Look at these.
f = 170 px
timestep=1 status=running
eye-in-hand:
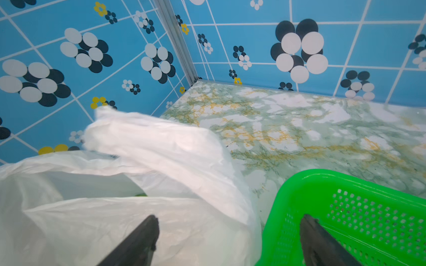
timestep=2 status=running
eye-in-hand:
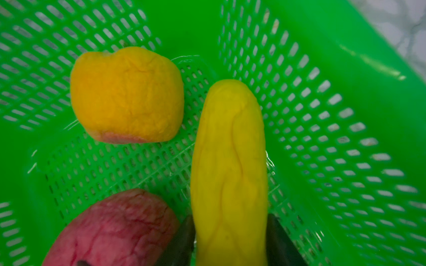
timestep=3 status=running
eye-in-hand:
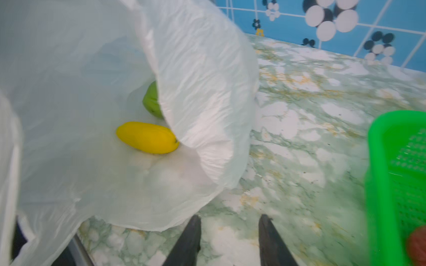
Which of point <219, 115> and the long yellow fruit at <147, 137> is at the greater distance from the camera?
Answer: the long yellow fruit at <147, 137>
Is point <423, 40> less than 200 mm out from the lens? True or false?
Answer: false
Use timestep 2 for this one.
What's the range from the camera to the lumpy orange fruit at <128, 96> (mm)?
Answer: 103 mm
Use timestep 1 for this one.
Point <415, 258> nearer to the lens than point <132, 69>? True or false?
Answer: true
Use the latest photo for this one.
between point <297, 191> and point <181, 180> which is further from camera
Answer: point <181, 180>
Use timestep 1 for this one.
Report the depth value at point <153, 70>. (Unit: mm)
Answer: 661 mm
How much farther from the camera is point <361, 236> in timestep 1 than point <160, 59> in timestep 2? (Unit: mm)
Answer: 122 mm
